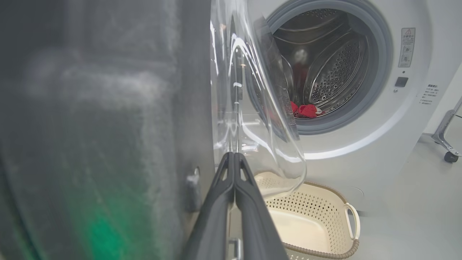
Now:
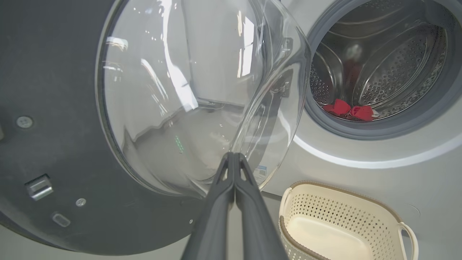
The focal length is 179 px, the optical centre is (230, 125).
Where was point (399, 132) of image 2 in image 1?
[336, 125]
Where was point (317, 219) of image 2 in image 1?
[280, 210]
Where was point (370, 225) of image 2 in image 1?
[323, 208]
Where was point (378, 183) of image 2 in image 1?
[326, 171]
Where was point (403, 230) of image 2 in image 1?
[348, 209]
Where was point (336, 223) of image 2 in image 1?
[296, 211]
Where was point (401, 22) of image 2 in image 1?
[337, 28]
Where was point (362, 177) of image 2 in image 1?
[312, 167]
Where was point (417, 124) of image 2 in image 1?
[350, 117]
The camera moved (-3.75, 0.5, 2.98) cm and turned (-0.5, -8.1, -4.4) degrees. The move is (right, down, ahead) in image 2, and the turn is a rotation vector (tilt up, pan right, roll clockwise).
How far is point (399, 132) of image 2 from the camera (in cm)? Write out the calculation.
In image 1: (336, 125)
Lens distortion: too large to triangulate
Depth by eye ≈ 36.9 cm
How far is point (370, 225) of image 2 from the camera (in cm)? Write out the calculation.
In image 1: (323, 208)
Lens distortion: too large to triangulate
Depth by eye ≈ 43.9 cm
